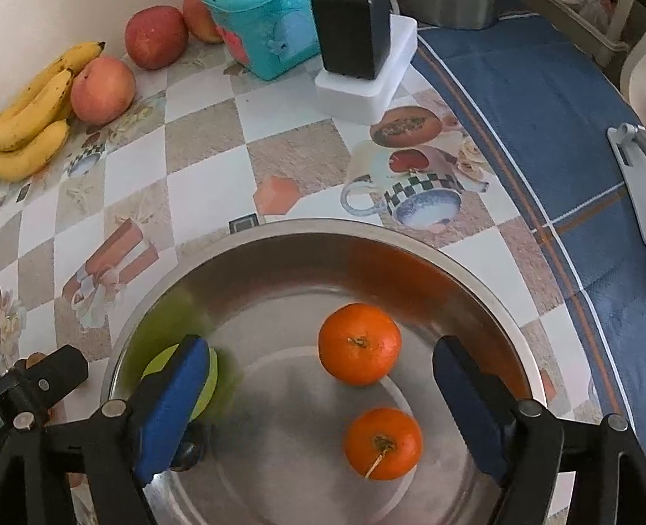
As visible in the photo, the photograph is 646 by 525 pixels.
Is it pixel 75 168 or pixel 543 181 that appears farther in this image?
pixel 75 168

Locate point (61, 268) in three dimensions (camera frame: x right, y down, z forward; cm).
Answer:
(-22.5, 0.8, 23.0)

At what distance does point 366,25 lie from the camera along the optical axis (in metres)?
0.161

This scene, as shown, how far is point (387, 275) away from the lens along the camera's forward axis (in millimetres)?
174

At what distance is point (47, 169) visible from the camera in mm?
281

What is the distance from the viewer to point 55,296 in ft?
0.728

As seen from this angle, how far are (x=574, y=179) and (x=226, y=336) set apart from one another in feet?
0.855

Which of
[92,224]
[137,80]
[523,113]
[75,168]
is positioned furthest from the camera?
[137,80]

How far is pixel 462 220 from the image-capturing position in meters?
0.195

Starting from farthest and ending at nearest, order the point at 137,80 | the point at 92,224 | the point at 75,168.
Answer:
the point at 137,80 > the point at 75,168 > the point at 92,224

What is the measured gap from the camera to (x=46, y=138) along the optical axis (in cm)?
26.1

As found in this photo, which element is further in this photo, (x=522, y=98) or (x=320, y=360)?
(x=522, y=98)

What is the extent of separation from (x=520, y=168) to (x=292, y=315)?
181mm

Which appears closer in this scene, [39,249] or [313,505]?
[313,505]

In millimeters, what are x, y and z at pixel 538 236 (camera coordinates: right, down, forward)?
(136, -15, 184)

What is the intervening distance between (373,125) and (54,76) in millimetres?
359

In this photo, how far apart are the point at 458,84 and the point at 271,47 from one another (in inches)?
6.06

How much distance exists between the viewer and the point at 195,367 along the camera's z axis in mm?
102

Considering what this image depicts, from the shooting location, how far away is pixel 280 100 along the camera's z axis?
0.824ft

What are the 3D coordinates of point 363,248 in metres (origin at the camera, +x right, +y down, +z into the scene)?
(0.020, -0.007, 0.171)

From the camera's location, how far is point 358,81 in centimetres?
20.9

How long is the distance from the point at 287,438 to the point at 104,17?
48.0 cm

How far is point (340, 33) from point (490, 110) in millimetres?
130
